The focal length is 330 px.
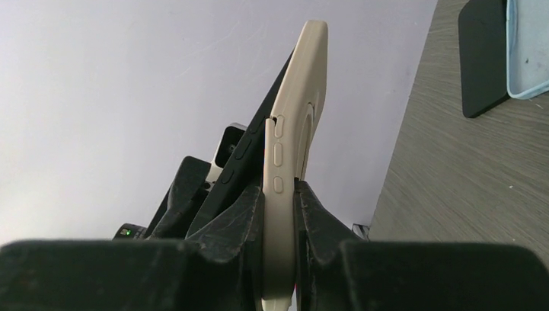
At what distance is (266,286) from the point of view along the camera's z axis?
10.6 cm

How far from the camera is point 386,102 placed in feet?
2.01

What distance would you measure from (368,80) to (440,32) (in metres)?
0.16

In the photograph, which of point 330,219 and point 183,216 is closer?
point 330,219

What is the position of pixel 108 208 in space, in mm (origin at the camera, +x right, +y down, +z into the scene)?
(-336, 107, 679)

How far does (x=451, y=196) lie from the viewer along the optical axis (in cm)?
36.6

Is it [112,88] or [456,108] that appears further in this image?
[112,88]

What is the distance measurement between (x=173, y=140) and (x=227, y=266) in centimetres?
61.8

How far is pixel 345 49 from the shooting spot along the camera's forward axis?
0.58 metres

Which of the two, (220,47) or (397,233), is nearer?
(397,233)

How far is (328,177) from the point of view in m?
0.66

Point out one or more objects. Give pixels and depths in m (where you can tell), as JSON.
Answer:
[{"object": "phone", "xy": [255, 145]}, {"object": "beige case", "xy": [298, 126], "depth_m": 0.145}]

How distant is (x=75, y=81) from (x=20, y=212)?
302mm

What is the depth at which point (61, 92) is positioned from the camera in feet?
1.99

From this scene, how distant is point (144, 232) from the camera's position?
0.992 ft

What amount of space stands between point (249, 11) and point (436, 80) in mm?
326

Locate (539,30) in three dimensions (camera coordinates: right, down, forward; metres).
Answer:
(0.229, -0.108, 0.271)

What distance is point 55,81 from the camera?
59.9cm
